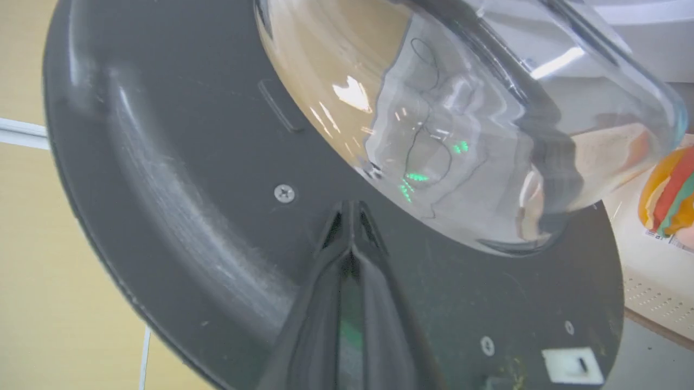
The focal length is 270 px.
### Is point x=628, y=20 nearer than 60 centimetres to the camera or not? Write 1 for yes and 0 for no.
1

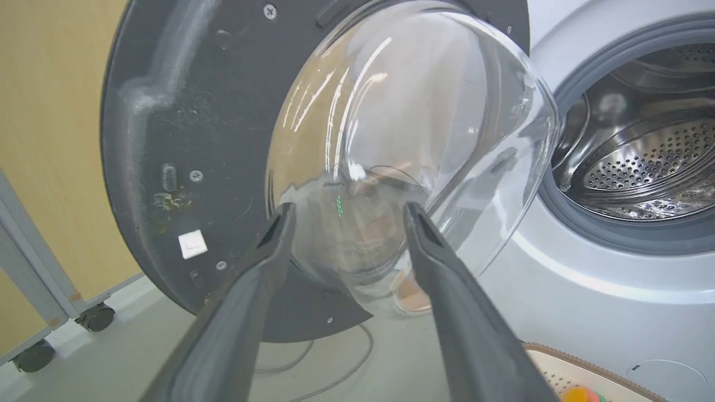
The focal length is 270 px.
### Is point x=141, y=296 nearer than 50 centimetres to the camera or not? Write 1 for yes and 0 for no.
0

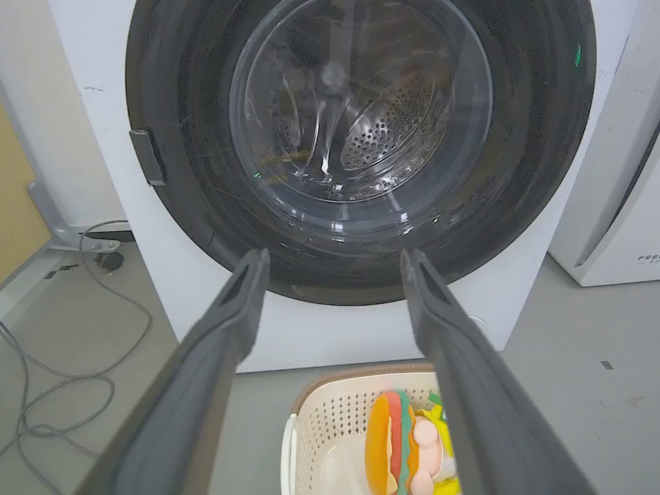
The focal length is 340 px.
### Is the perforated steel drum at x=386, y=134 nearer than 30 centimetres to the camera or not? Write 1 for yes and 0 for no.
0

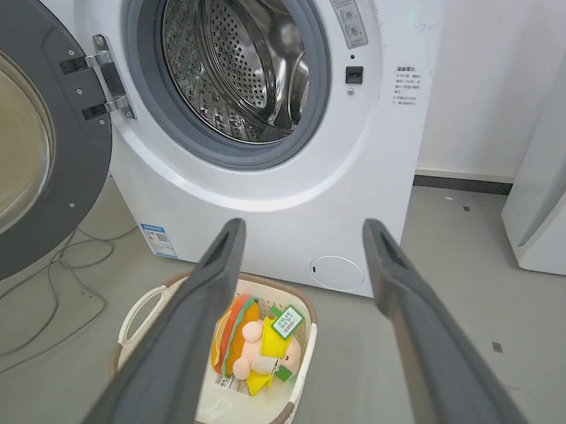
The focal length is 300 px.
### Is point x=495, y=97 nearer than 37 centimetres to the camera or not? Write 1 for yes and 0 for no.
0

